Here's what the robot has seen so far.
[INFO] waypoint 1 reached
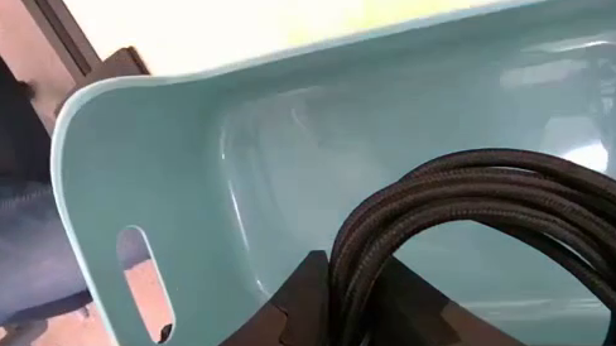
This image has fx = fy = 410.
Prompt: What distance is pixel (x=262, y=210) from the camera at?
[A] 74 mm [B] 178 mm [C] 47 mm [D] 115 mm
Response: B

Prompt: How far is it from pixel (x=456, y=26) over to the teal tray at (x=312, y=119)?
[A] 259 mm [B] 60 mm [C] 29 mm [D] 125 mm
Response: B

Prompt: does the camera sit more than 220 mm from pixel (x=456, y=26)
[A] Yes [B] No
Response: B

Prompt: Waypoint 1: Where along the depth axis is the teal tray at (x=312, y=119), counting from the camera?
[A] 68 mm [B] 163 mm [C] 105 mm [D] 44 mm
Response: B

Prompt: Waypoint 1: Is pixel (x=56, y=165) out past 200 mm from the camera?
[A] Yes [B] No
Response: B

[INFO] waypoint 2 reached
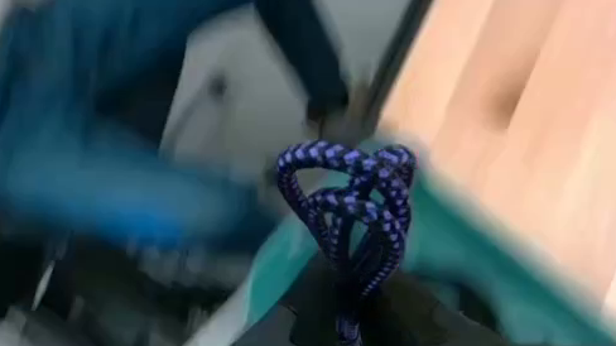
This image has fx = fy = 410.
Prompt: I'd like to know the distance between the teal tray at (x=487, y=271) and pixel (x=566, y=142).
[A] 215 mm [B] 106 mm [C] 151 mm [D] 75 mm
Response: B

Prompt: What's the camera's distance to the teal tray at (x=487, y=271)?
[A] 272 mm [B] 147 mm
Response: A

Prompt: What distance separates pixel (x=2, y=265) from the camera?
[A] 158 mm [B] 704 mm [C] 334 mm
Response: C

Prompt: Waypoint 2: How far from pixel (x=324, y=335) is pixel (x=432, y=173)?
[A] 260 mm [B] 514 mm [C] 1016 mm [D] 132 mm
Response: A

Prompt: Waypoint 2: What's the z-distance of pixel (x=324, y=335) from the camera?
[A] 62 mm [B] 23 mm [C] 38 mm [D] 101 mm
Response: A

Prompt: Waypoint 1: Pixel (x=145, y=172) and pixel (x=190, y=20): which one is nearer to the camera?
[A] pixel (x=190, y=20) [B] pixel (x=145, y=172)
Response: B

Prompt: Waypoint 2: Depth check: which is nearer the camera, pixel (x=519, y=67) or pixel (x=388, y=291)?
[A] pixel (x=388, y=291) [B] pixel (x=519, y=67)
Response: A

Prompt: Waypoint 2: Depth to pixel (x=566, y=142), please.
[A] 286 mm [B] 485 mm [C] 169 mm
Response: A

